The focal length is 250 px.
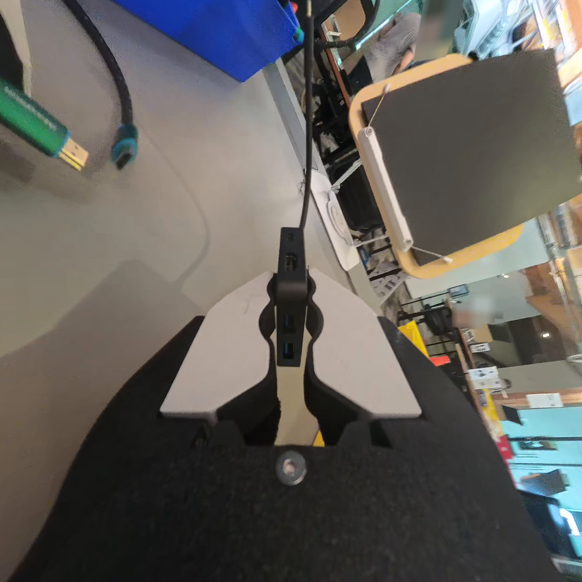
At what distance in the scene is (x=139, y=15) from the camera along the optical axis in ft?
0.756

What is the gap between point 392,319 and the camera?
159.83 inches

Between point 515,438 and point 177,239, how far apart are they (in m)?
6.616

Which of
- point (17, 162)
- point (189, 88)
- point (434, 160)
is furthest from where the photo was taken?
point (434, 160)

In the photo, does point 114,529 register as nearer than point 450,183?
Yes

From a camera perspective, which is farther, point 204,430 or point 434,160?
point 434,160

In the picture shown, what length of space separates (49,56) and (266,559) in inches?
10.31

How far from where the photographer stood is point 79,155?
0.122 metres

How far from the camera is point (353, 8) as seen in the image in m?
2.011

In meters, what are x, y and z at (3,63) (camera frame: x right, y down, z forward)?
(-0.111, -0.088, 0.099)

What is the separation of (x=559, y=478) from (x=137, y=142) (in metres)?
4.704

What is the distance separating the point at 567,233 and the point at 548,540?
14.115 feet

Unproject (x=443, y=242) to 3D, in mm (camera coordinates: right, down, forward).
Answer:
(264, -84, 431)

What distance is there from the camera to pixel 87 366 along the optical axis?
12.5 centimetres

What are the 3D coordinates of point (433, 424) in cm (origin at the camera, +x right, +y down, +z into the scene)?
(3.5, 3.2, 6.0)

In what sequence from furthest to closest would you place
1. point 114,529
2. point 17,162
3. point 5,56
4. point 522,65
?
point 522,65
point 17,162
point 5,56
point 114,529

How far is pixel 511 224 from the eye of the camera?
0.446m

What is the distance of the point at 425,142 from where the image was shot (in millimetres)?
420

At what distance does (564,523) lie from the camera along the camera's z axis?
70.43 inches

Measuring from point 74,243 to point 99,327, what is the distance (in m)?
0.047

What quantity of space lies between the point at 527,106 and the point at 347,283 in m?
0.455

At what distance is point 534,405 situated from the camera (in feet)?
14.852

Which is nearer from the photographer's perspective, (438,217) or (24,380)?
(24,380)
